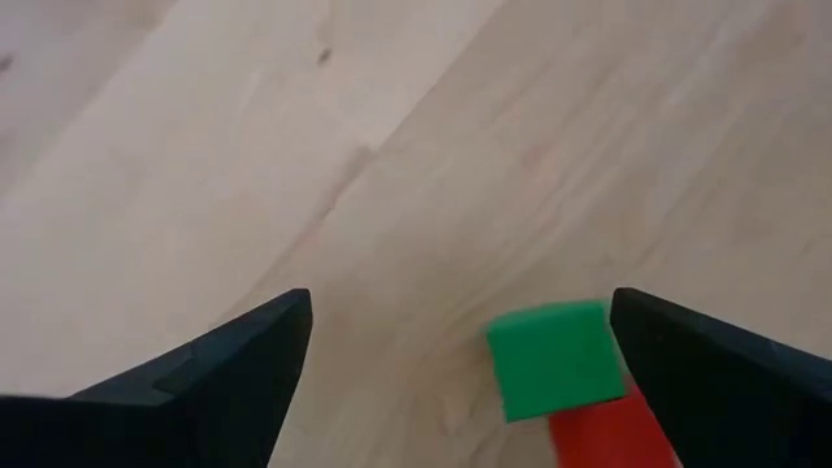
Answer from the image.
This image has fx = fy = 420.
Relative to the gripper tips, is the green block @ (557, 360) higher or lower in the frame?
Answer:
Lower.
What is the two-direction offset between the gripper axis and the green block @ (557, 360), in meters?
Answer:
right: 0.031, down: 0.021
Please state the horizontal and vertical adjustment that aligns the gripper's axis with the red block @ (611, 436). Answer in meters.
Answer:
right: 0.050, down: 0.048
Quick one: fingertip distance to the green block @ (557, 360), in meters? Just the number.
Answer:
0.038
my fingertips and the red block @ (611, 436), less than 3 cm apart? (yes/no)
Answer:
No.
